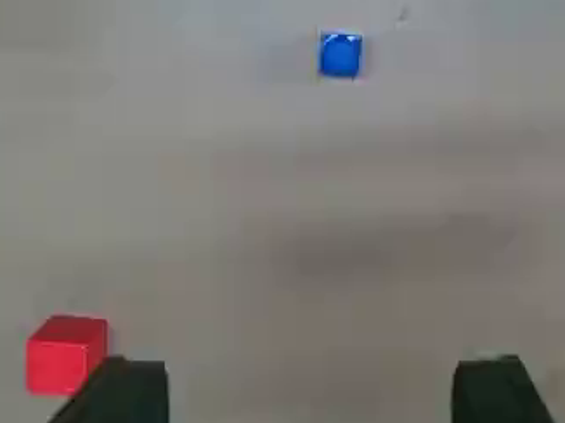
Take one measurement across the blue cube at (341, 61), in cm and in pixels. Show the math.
Actual size ~ 3.4 cm
Edge pixels: (341, 32), (341, 77)
Size in the image = 77 - 32 = 45 px
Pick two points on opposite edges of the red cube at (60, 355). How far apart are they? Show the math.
Actual size ~ 6.2 cm
Edge pixels: (26, 355), (106, 355)
Size in the image = 106 - 26 = 80 px
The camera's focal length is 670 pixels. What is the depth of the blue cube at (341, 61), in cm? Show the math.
Distance = focal length * actual size / size in the image = 670 * 3.4 / 45 = 50.6 cm
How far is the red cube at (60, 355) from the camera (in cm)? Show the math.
Distance = focal length * actual size / size in the image = 670 * 6.2 / 80 = 51.9 cm
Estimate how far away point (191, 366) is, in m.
0.59
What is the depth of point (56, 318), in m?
0.58
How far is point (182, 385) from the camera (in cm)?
59.6
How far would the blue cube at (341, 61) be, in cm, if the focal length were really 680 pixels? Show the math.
Distance = focal length * actual size / size in the image = 680 * 3.4 / 45 = 51.4 cm
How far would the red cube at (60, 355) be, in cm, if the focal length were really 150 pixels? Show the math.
Distance = focal length * actual size / size in the image = 150 * 6.2 / 80 = 11.6 cm
